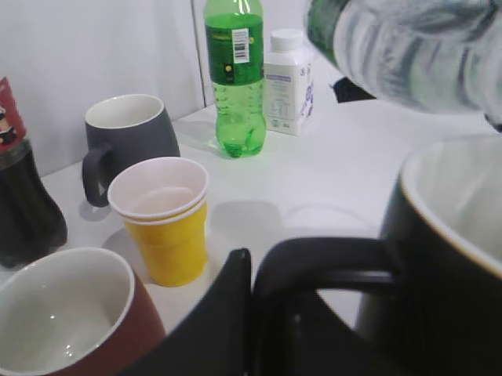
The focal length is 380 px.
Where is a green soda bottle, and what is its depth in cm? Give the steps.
Pixel: (235, 75)
Endpoints: (211, 79), (263, 77)
Size in pixels = sqrt((263 - 211)^2 + (79 - 77)^2) = 52 px
True size: about 6.1 cm
Distance = focal length * true size / size in pixels = 380 * 6.1 / 52 = 44.6 cm
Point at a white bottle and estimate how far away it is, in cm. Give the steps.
Pixel: (287, 81)
Endpoints: (288, 29), (288, 134)
Size in pixels = 134 - 29 = 105 px
True size: about 13.8 cm
Distance = focal length * true size / size in pixels = 380 * 13.8 / 105 = 49.9 cm
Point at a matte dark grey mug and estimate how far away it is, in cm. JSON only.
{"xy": [125, 141], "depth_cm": 37.1}
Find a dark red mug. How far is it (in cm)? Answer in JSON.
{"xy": [70, 322], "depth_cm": 24.7}
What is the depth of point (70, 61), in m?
0.445
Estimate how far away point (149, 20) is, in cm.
50.5
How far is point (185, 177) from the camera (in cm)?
31.6
